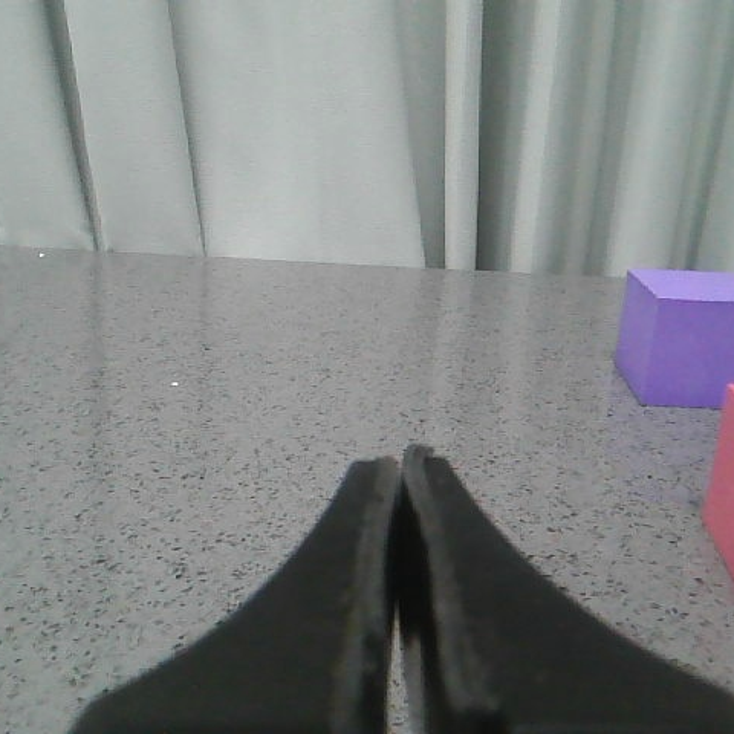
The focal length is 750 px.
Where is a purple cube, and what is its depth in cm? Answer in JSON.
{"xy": [696, 329], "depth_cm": 38.2}
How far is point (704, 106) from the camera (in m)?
0.635
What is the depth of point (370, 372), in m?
0.429
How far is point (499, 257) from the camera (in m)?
0.681
